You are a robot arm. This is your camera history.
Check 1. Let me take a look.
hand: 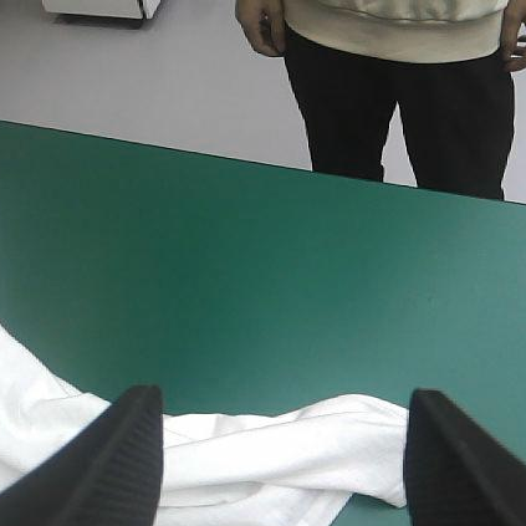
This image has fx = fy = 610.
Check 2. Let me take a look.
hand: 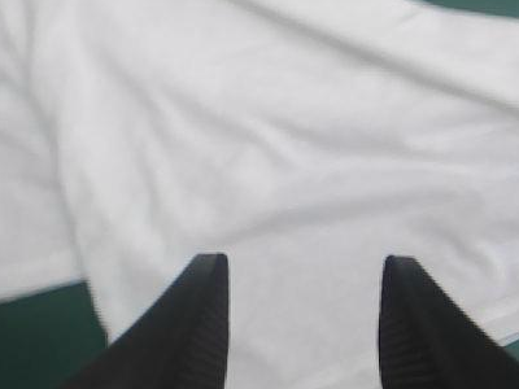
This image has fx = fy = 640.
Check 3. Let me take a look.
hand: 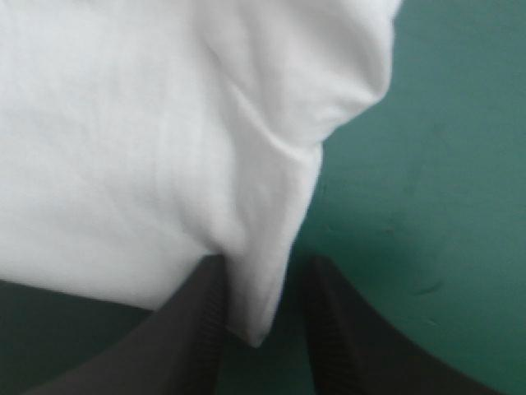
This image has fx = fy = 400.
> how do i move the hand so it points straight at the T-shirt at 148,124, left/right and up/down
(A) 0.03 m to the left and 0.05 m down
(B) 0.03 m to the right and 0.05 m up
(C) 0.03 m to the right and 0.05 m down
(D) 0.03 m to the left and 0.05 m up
(D) 0.03 m to the left and 0.05 m up
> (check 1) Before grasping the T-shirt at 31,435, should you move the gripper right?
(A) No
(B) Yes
(A) No
